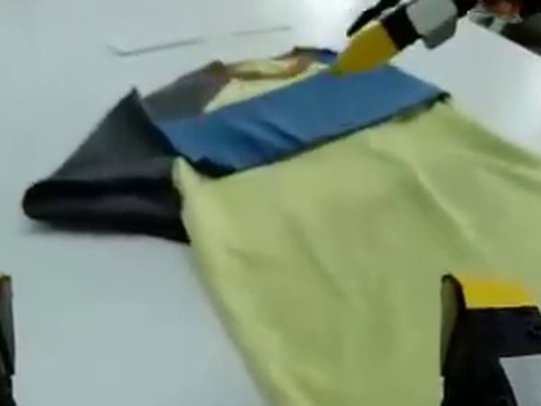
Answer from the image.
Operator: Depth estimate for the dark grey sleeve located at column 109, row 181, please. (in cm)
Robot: Estimated at 25.5cm.
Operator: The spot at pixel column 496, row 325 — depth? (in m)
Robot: Its depth is about 0.082m.
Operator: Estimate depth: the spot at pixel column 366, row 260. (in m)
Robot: It's roughly 0.247m from the lens.
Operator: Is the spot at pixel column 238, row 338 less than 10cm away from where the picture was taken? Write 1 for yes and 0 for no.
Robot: 0
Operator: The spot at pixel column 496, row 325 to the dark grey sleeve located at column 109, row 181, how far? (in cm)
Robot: Roughly 24.8cm.
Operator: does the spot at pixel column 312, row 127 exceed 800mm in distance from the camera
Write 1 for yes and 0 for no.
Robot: 0
